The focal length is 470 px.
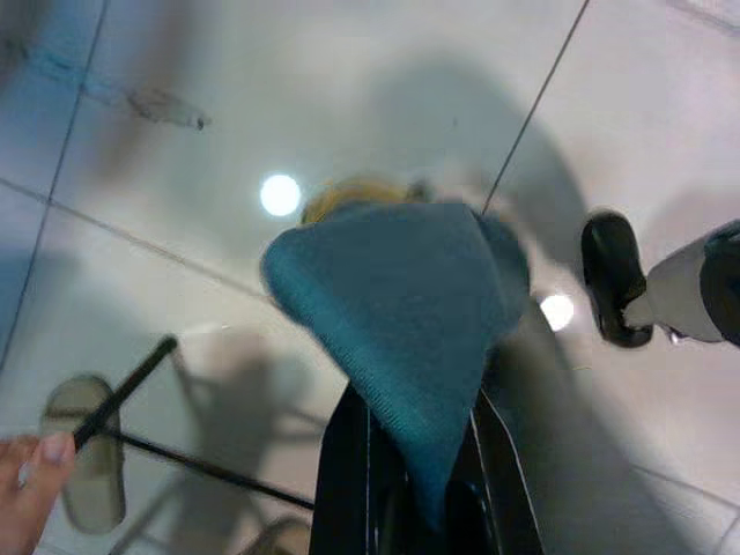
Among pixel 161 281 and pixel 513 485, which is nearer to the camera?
pixel 513 485

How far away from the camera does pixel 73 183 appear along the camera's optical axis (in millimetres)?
660

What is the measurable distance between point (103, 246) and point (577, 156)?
0.667 m

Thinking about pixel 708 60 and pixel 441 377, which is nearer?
pixel 441 377

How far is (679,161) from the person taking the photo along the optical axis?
610 mm

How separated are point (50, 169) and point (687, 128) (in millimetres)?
861

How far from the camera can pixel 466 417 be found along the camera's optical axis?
0.075 meters

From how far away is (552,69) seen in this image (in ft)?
1.961

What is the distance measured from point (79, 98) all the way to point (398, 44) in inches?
17.25

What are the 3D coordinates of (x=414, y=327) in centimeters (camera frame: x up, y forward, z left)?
(-0.9, 8.2, -0.7)

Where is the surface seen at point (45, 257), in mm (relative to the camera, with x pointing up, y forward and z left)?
(25, 676, 475)

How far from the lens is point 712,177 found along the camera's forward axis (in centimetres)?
61.2

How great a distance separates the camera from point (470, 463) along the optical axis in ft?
0.227

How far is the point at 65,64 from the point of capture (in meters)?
0.628

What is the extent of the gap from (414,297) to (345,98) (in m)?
0.577

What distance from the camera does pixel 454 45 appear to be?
0.598 meters

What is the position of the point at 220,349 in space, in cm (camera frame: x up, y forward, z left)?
(-11.1, 69.3, 22.7)

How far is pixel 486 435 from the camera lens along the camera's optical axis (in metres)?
0.074

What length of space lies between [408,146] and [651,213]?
1.107ft

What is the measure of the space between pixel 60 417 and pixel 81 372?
0.068m
